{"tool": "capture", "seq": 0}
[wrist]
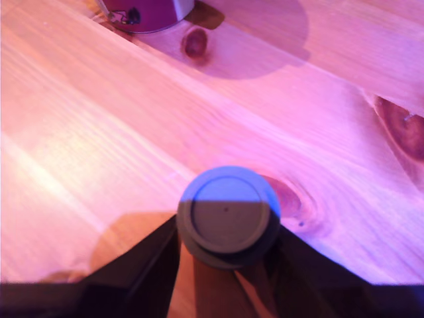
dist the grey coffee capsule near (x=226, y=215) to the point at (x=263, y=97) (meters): 0.097
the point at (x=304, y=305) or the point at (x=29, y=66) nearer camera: point at (x=304, y=305)
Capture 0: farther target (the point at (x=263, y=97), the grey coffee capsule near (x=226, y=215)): point at (x=263, y=97)
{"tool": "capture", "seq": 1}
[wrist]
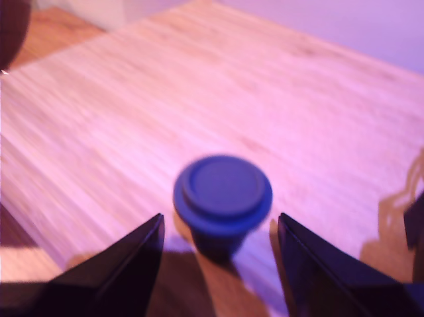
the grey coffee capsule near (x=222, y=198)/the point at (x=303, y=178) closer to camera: grey coffee capsule near (x=222, y=198)
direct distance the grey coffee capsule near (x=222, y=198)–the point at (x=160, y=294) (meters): 0.053
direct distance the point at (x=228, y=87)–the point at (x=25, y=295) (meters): 0.198
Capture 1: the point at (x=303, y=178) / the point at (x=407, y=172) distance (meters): 0.063
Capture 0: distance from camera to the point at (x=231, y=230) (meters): 0.103
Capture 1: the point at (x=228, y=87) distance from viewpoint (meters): 0.230
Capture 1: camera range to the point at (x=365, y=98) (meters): 0.228
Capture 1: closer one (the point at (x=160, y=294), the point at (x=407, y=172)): point at (x=160, y=294)
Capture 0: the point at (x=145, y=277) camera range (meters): 0.084
